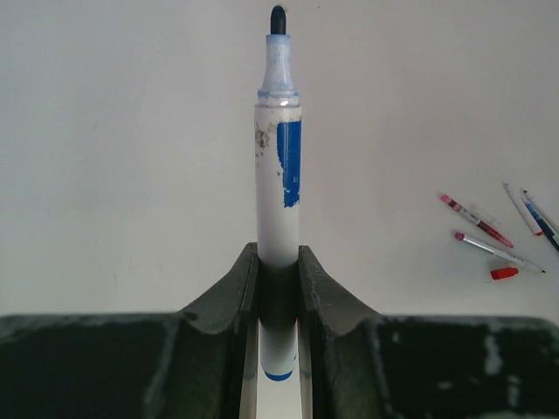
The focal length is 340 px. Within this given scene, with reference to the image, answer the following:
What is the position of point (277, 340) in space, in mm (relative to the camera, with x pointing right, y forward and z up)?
(-2, 131, -50)

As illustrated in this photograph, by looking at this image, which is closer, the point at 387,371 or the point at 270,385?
the point at 387,371

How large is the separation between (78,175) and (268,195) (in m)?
0.374

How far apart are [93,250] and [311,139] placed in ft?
0.983

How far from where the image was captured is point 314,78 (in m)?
0.492

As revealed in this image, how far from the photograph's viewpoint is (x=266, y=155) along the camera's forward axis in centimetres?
10.4

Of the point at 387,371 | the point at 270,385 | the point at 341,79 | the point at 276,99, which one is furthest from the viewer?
the point at 341,79

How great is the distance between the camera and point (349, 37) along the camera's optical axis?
52.6 cm

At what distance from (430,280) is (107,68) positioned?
19.74 inches

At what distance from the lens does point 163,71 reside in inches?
17.96

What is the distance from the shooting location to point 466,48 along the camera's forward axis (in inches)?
22.06

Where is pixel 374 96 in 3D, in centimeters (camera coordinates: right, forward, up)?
(13.6, 50.0, 16.8)

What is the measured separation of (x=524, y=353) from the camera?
0.032 m

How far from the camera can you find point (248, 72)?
18.77 inches

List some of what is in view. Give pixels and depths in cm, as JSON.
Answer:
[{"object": "red pen cap", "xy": [504, 273], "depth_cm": 44.1}]

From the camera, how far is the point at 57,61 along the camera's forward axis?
43.5cm

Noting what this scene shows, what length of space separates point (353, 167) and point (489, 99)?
0.273 meters

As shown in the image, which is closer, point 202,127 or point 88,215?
point 88,215
